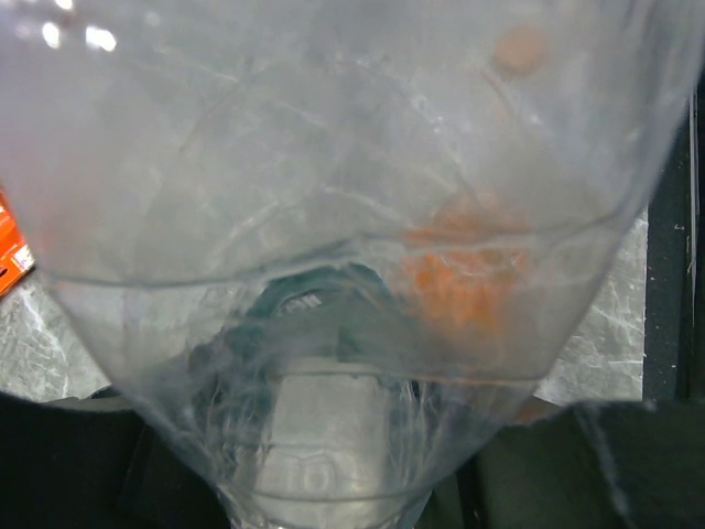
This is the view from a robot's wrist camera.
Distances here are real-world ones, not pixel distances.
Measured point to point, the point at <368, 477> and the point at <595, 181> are 307 millimetres apart.
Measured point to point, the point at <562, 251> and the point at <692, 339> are 87 millimetres apart.
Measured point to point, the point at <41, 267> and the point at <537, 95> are 393 millimetres apart.
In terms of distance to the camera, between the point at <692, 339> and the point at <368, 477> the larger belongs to the point at <692, 339>.
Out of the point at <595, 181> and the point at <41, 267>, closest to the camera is the point at <595, 181>.
